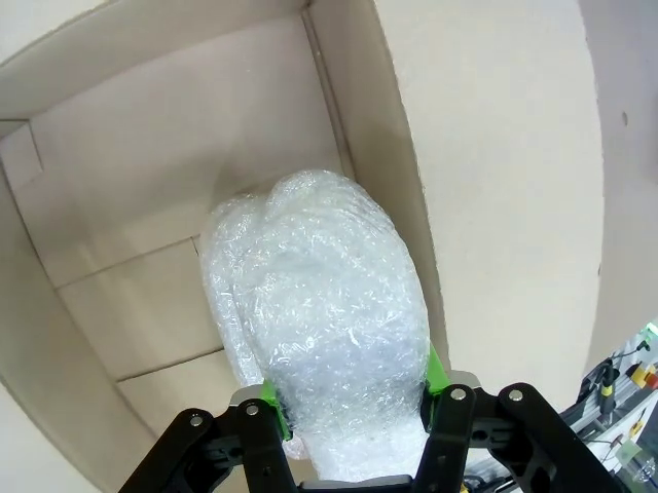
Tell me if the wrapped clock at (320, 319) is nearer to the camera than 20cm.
Yep.
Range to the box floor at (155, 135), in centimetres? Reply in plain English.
Somewhere near 21.6cm.
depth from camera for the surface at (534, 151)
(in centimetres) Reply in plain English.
Roughly 15.9cm from the viewpoint.
